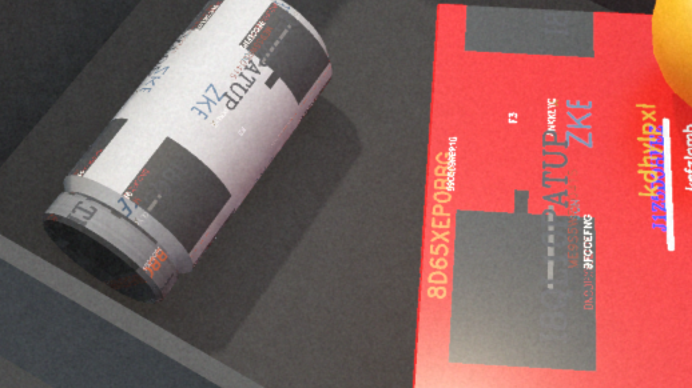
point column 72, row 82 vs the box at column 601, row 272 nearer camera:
the box at column 601, row 272
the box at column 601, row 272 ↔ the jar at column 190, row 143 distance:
17.9 centimetres
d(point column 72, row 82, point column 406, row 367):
21.5 centimetres
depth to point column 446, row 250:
45.3 centimetres
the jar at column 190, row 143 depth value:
52.1 centimetres
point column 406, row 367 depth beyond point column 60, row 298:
15.4 centimetres
